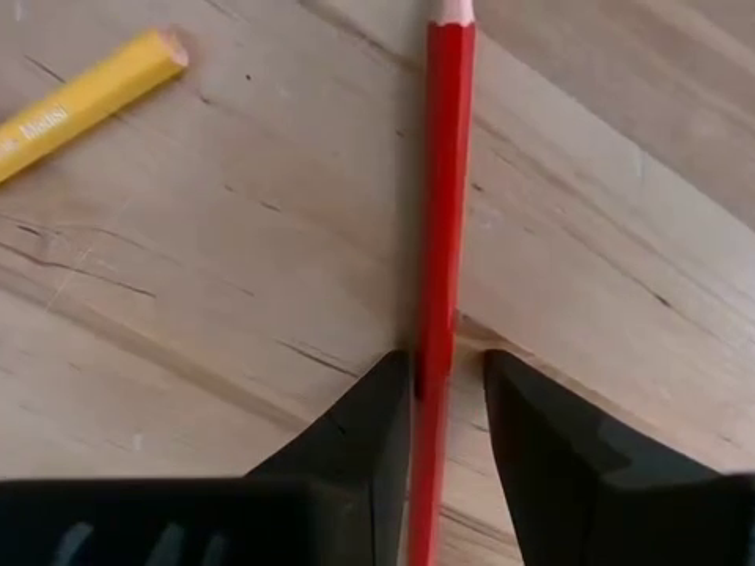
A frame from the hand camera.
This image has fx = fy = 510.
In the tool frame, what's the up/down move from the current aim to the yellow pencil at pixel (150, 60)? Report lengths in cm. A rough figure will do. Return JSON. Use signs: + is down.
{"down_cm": -6}
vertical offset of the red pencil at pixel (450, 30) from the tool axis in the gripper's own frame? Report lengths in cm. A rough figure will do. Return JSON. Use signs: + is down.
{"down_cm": -6}
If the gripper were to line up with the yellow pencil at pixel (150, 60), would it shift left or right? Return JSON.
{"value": "left"}
